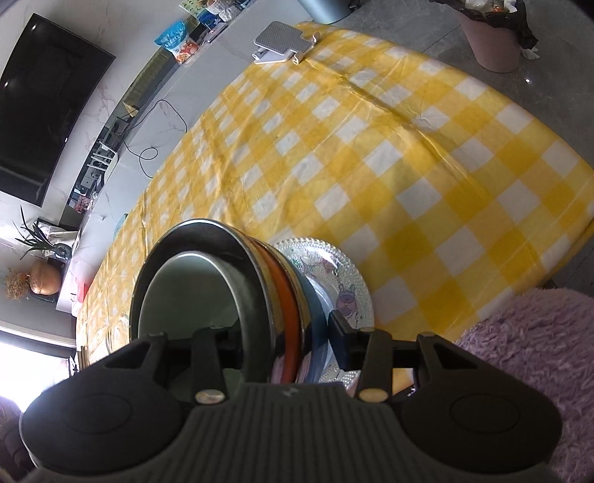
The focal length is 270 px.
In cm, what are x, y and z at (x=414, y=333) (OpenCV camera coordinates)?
(8.8, 6.0, 18.2)

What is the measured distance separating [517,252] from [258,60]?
52.5 centimetres

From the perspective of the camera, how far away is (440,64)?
0.728 ft

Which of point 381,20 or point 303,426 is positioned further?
point 381,20

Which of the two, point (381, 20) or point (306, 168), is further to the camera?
point (381, 20)

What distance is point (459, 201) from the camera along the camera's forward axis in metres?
0.186

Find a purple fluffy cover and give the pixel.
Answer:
(527, 357)

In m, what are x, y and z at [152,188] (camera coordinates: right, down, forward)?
(-0.312, -0.138, 0.558)

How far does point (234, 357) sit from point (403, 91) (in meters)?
0.291

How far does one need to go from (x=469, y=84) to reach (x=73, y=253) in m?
2.387

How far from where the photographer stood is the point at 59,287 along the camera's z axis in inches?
73.61

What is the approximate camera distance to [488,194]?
173 mm

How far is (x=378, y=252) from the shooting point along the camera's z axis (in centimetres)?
21.8

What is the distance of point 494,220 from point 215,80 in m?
1.558

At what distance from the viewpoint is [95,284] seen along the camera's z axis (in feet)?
2.229

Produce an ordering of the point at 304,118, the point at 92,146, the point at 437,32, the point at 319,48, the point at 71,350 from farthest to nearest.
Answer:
1. the point at 71,350
2. the point at 92,146
3. the point at 437,32
4. the point at 319,48
5. the point at 304,118

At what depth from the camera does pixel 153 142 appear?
1408mm

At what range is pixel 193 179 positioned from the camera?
0.442 metres
